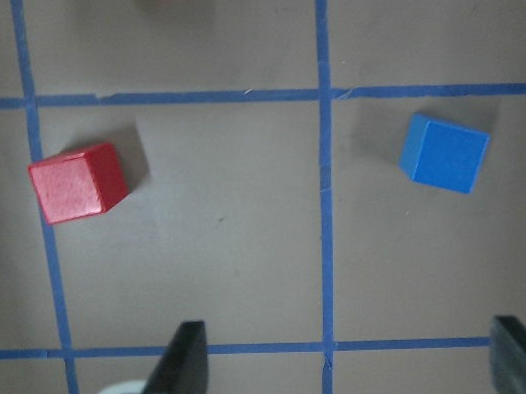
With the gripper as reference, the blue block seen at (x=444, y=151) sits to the right.
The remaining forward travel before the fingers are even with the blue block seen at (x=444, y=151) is 20 cm.
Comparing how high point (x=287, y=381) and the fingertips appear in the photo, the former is lower.
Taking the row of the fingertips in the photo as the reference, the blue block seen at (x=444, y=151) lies above it.
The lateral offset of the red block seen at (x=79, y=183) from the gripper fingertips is 19 cm to the left.
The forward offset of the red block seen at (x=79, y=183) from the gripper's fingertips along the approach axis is 20 cm.
